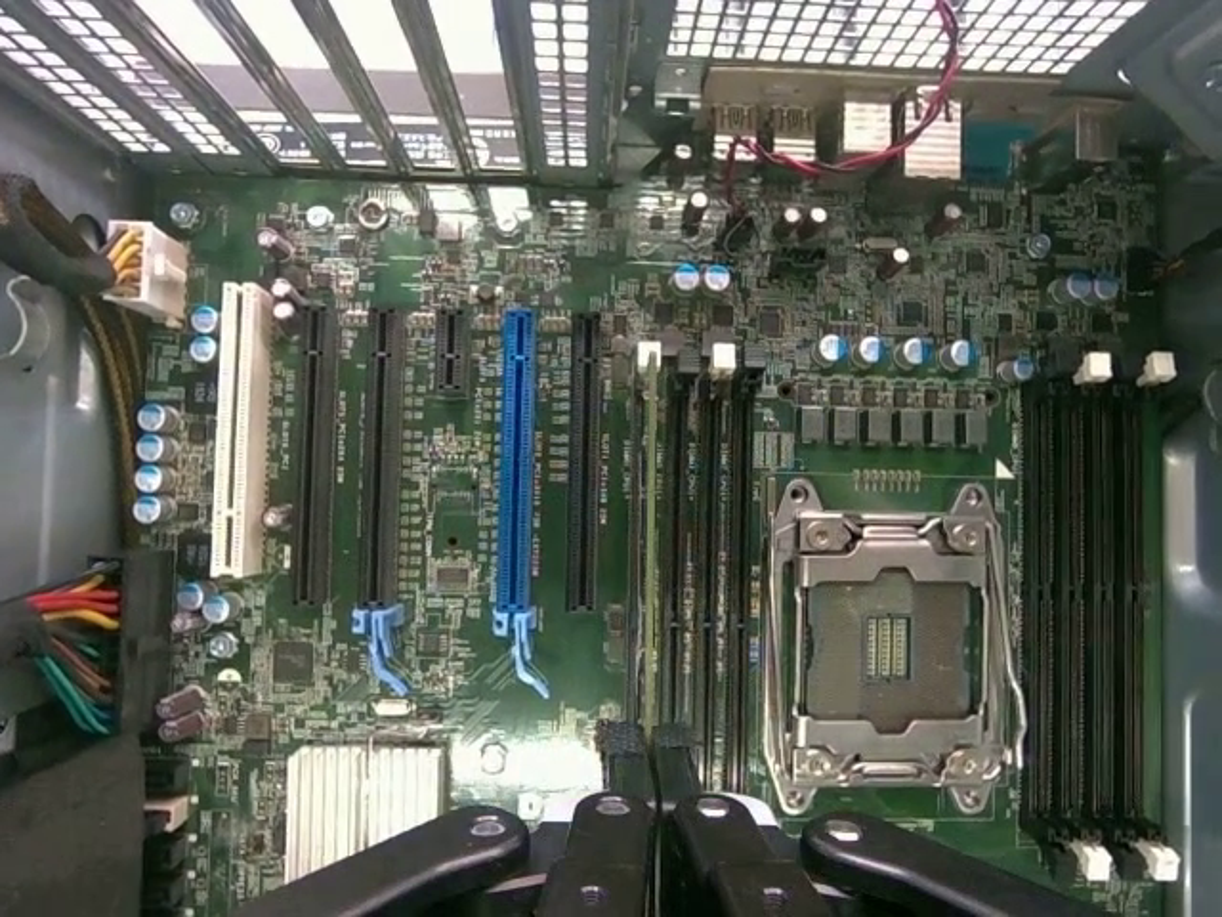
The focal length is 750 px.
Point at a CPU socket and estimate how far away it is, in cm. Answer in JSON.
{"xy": [884, 648], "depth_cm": 23.2}
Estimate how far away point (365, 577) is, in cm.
22.4
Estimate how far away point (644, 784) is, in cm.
11.2
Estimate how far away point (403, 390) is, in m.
0.23
